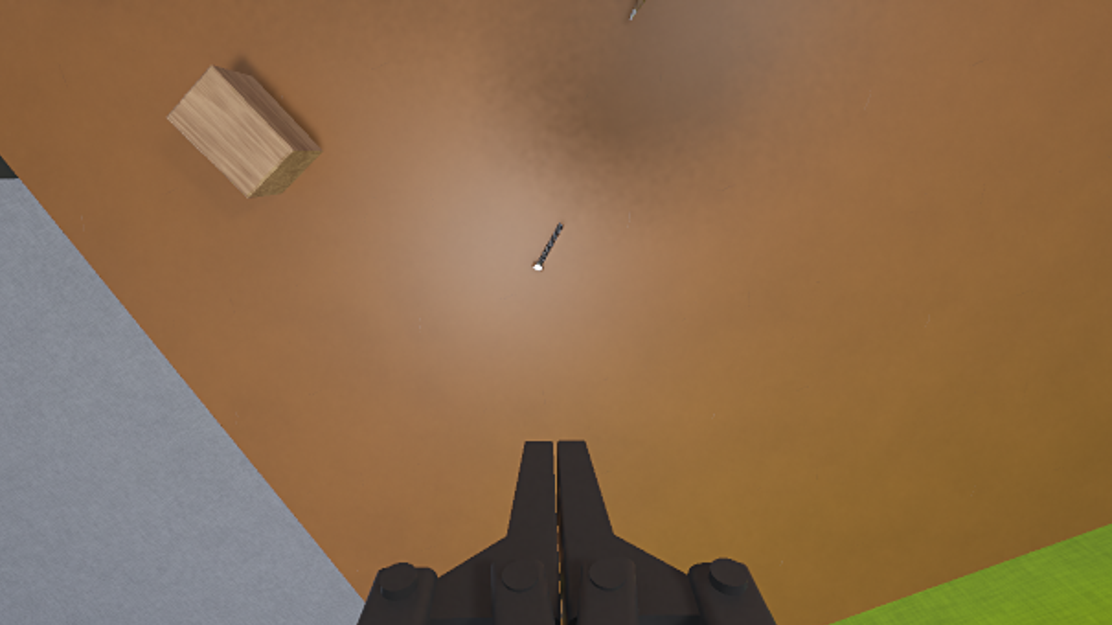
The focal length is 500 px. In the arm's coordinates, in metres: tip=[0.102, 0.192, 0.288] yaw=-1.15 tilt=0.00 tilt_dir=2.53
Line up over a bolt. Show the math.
Bolt: at (548, 247)
Spot straight below the gripper: (544, 248)
Offset right in the picture ≈ 0.003 m
Offset up in the picture ≈ 0.002 m
Picture right, in the arm's axes = (cos(yaw), sin(yaw)) = (cos(-1.15), sin(-1.15)) = (0.408, -0.913)
Picture up, in the arm's axes = (-sin(yaw), cos(yaw)) = (0.913, 0.408)
Move = offset right · picture right + offset up · picture up = 0.003 · (0.408, -0.913) + 0.002 · (0.913, 0.408) = (0.003, -0.002) m
New position = tip + move = (0.102, 0.192) + (0.003, -0.002) = (0.105, 0.190) m
Length of the move = √(0.003² + (-0.002)²) = 0.004 m
Lined up before moving (within 0.02 m)? 0.004 < 0.02, so yes
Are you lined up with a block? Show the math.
Block: at (243, 133)
Spot straight below the gripper: (544, 248)
Offset right in the picture ≈ -0.176 m
Offset up in the picture ≈ 0.078 m
Picture right, in the arm's axes = (cos(yaw), sin(yaw)) = (cos(-1.15), sin(-1.15)) = (0.408, -0.913)
Picture up, in the arm's axes = (-sin(yaw), cos(yaw)) = (0.913, 0.408)
Move = offset right · picture right + offset up · picture up = -0.176 · (0.408, -0.913) + 0.078 · (0.913, 0.408) = (-0.001, 0.193) m
New position = tip + move = (0.102, 0.192) + (-0.001, 0.193) = (0.101, 0.385) m
Length of the move = √((-0.001)² + 0.193²) = 0.193 m
Lined up (within 0.02 m)? 0.193 ≥ 0.02, so no
